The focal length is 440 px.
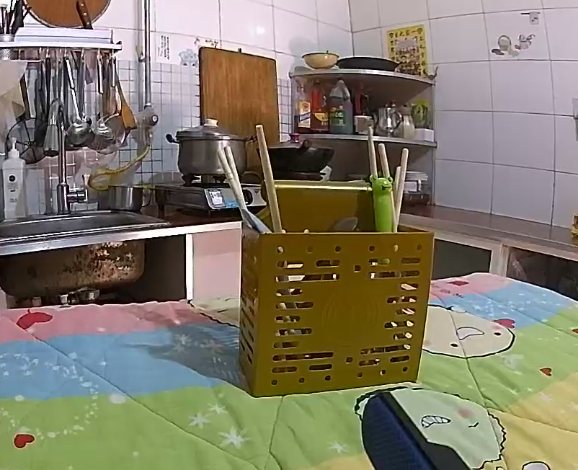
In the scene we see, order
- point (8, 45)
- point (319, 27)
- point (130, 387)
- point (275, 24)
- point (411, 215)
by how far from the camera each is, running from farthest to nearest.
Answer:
point (319, 27)
point (275, 24)
point (411, 215)
point (8, 45)
point (130, 387)

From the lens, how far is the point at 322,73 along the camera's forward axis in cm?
211.5

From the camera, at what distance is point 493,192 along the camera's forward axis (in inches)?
79.61

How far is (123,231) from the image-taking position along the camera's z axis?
1090 mm

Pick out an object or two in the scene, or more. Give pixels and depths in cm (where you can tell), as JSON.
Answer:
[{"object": "steel sink", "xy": [69, 228]}, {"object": "mustard-yellow slotted utensil holder", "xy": [336, 310], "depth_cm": 34.3}, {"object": "quilt-covered table", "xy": [105, 407], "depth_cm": 28.6}]

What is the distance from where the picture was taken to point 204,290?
1.312 metres

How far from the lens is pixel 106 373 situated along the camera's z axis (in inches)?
13.09

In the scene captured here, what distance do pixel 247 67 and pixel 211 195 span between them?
3.028 ft

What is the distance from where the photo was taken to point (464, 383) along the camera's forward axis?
0.360 meters

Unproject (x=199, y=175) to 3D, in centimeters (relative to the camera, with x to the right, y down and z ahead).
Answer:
(-29.8, -20.3, 148.1)

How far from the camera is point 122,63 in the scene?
1.576 metres

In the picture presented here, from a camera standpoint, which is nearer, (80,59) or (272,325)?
(272,325)

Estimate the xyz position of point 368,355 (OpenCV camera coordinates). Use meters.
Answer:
(0.069, 0.097, 0.358)

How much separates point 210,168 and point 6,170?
70.4cm

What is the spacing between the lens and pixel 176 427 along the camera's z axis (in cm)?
27.6

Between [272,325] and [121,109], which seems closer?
[272,325]

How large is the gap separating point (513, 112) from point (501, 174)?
12.00 inches

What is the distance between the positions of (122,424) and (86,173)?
4.669 feet
